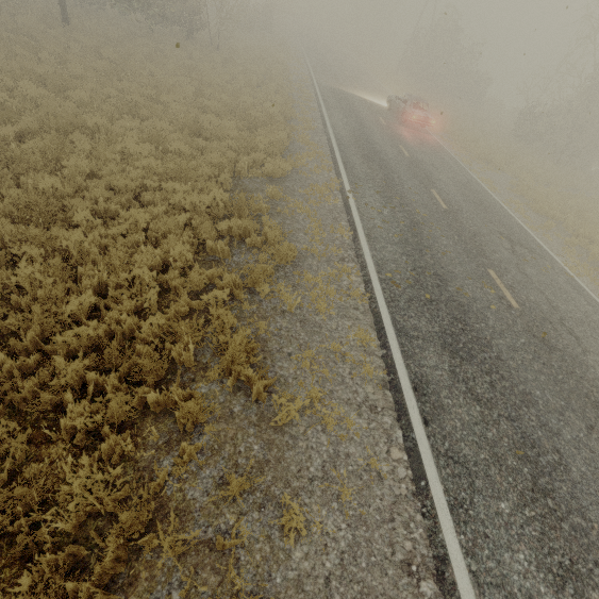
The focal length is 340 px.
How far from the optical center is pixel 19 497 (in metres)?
3.60

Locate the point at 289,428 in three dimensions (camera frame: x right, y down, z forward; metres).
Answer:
(-0.14, 1.84, 4.99)

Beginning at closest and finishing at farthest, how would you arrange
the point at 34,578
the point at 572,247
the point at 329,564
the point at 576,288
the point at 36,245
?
the point at 34,578 < the point at 329,564 < the point at 36,245 < the point at 576,288 < the point at 572,247

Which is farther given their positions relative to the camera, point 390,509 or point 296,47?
point 296,47

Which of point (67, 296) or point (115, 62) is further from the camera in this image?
point (115, 62)

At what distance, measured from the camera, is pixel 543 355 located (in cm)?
717

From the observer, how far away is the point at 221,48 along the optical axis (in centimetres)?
2351

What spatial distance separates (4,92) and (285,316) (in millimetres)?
11000

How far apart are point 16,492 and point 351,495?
3.70 m

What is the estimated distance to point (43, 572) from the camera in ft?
10.9

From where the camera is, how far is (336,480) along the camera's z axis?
4.64 m

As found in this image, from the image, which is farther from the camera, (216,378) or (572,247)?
(572,247)

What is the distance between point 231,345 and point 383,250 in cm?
532

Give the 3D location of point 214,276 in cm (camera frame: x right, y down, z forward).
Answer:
(-168, -47, 674)

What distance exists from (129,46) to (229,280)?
61.9 ft

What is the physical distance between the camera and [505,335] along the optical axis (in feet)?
24.2

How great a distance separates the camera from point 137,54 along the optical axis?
53.9 ft

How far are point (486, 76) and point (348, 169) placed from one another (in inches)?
1347

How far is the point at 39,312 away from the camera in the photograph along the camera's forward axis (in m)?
4.89

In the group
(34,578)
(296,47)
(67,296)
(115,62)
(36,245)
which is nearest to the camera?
(34,578)

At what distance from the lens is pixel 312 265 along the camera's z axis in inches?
314
